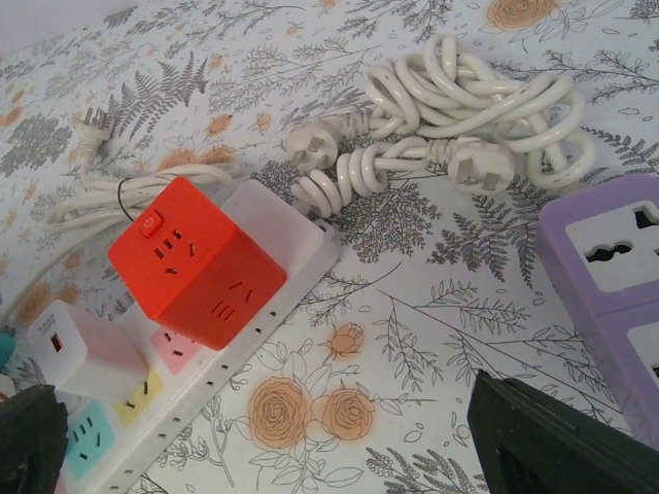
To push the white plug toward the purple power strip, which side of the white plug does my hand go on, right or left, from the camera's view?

left

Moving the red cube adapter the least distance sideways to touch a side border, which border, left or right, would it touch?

left

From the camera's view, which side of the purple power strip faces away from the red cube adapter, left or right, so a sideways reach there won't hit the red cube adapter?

right

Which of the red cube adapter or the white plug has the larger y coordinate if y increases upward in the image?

the red cube adapter

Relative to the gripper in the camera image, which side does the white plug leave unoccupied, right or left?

right

